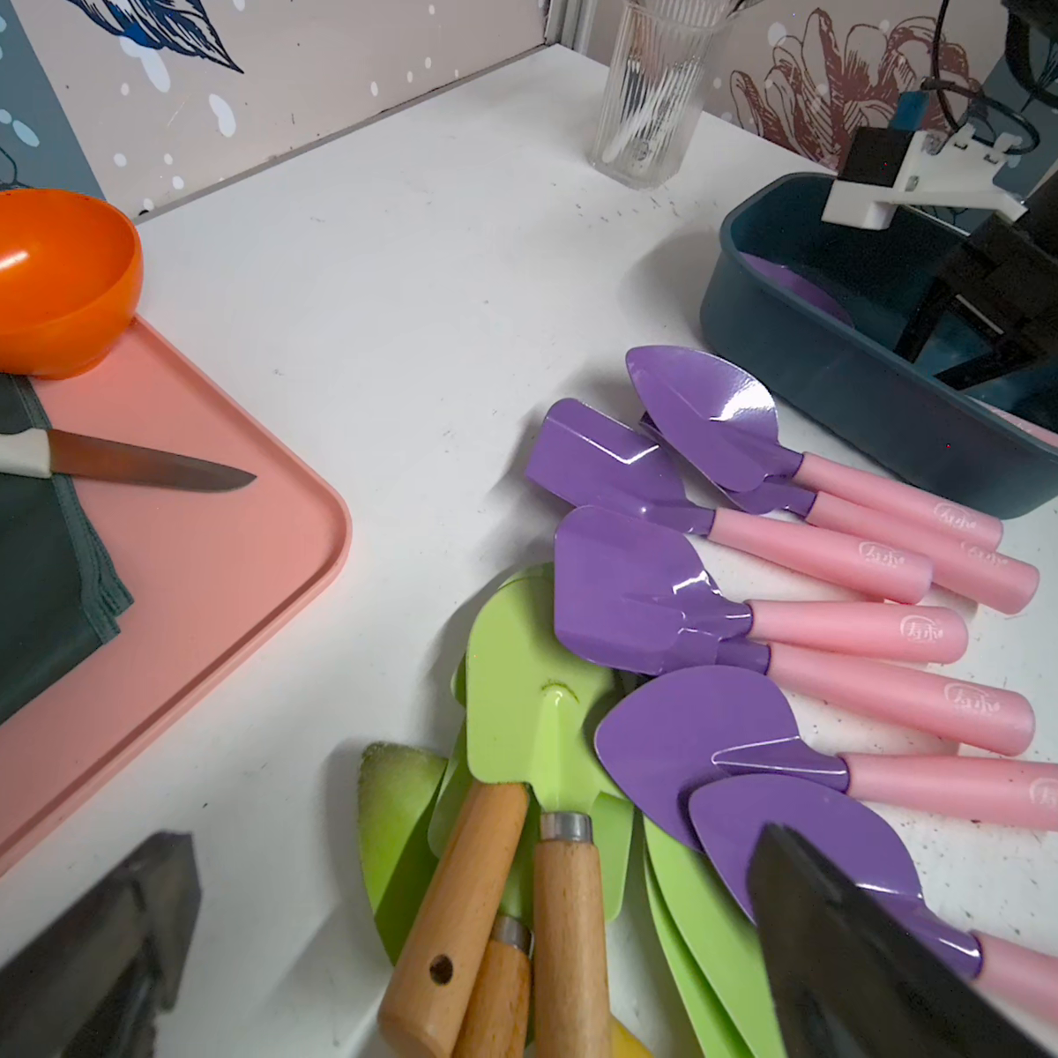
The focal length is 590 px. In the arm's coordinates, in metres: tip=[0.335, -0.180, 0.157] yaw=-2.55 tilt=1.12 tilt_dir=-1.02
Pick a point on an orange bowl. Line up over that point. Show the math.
Orange bowl: at (11, 277)
Going straight down, the gripper lands at: (444, 918)
Offset right in the picture ≈ -0.242 m
Offset up in the picture ≈ 0.273 m
Picture right, in the arm's axes = (cos(yaw), sin(yaw)) = (cos(-2.55), sin(-2.55)) = (-0.830, -0.558)
Picture up, in the arm's axes = (-sin(yaw), cos(yaw)) = (0.558, -0.830)
Move = offset right * picture right + offset up * picture up = -0.242 * (-0.830, -0.558) + 0.273 * (0.558, -0.830) = (0.353, -0.092) m
Target = tip + move = (0.335, -0.180) + (0.353, -0.092) = (0.688, -0.272) m
Length of the move = sqrt(0.353^2 + (-0.092)^2) = 0.365 m
Lined up before moving (within 0.02 m)? 0.365 >= 0.02, so no
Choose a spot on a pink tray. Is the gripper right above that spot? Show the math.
Pink tray: at (223, 563)
Going straight down, the gripper lands at: (444, 918)
Offset right in the picture ≈ -0.105 m
Offset up in the picture ≈ 0.133 m
Picture right, in the arm's axes = (cos(yaw), sin(yaw)) = (cos(-2.55), sin(-2.55)) = (-0.830, -0.558)
Picture up, in the arm's axes = (-sin(yaw), cos(yaw)) = (0.558, -0.830)
Move = offset right * picture right + offset up * picture up = -0.105 * (-0.830, -0.558) + 0.133 * (0.558, -0.830) = (0.161, -0.052) m
Target = tip + move = (0.335, -0.180) + (0.161, -0.052) = (0.496, -0.232) m
Length of the move = sqrt(0.161^2 + (-0.052)^2) = 0.169 m
Lined up (within 0.02 m)? 0.169 >= 0.02, so no
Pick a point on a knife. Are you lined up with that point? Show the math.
Knife: at (35, 453)
Going straight down, the gripper lands at: (444, 918)
Offset right in the picture ≈ -0.198 m
Offset up in the picture ≈ 0.175 m
Picture right, in the arm's axes = (cos(yaw), sin(yaw)) = (cos(-2.55), sin(-2.55)) = (-0.830, -0.558)
Picture up, in the arm's axes = (-sin(yaw), cos(yaw)) = (0.558, -0.830)
Move = offset right * picture right + offset up * picture up = -0.198 * (-0.830, -0.558) + 0.175 * (0.558, -0.830) = (0.262, -0.035) m
Target = tip + move = (0.335, -0.180) + (0.262, -0.035) = (0.597, -0.215) m
Length of the move = sqrt(0.262^2 + (-0.035)^2) = 0.264 m
Lined up (within 0.02 m)? 0.264 >= 0.02, so no
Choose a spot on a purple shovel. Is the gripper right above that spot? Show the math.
Purple shovel: at (599, 465)
Going straight down, the gripper lands at: (444, 918)
Offset right in the picture ≈ 0.078 m
Offset up in the picture ≈ 0.192 m
Picture right, in the arm's axes = (cos(yaw), sin(yaw)) = (cos(-2.55), sin(-2.55)) = (-0.830, -0.558)
Picture up, in the arm's axes = (-sin(yaw), cos(yaw)) = (0.558, -0.830)
Move = offset right * picture right + offset up * picture up = 0.078 * (-0.830, -0.558) + 0.192 * (0.558, -0.830) = (0.042, -0.203) m
Target = tip + move = (0.335, -0.180) + (0.042, -0.203) = (0.377, -0.383) m
Length of the move = sqrt(0.042^2 + (-0.203)^2) = 0.207 m
Lined up (within 0.02 m)? 0.207 >= 0.02, so no
